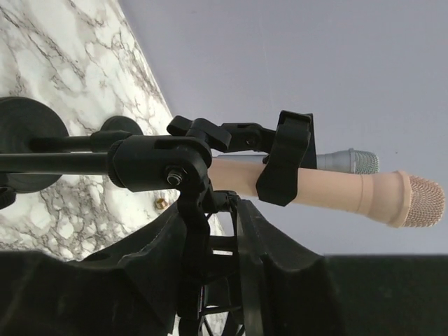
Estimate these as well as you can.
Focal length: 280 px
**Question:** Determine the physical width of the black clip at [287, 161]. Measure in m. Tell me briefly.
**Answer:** The width of the black clip at [287, 161] is 0.028 m.

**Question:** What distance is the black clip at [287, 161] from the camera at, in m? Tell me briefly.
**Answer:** In camera coordinates, the black clip at [287, 161] has a depth of 0.224 m.

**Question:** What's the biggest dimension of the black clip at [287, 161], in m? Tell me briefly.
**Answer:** At full length, the black clip at [287, 161] measures close to 0.081 m.

